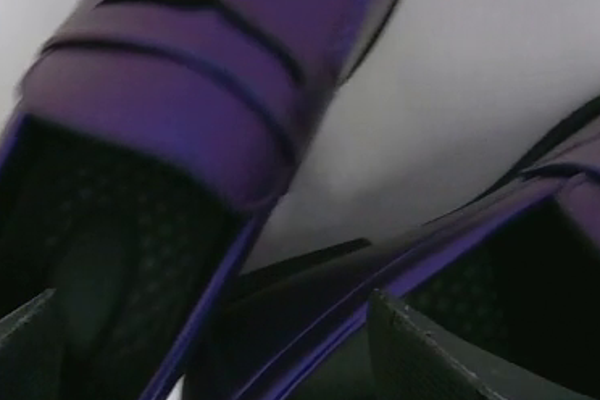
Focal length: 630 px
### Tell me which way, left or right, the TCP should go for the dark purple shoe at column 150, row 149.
I'd say left.

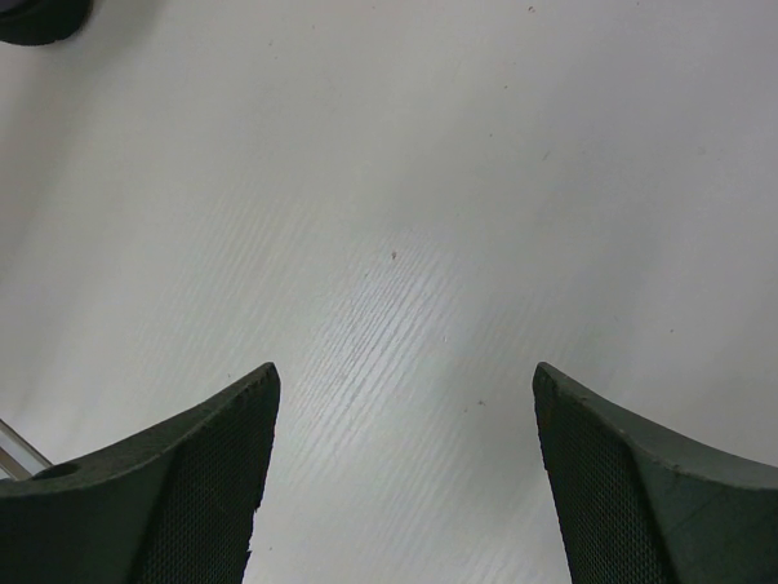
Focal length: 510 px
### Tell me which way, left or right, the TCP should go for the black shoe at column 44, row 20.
I'd say left.

